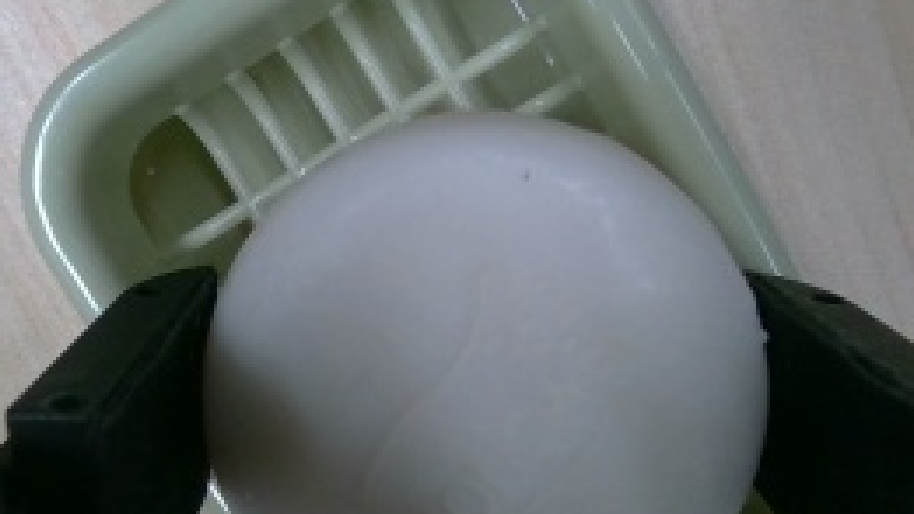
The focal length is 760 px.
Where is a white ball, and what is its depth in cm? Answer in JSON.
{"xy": [485, 375], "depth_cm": 7.1}
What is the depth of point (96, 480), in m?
0.065
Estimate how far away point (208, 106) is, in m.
0.109
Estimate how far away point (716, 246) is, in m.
0.075
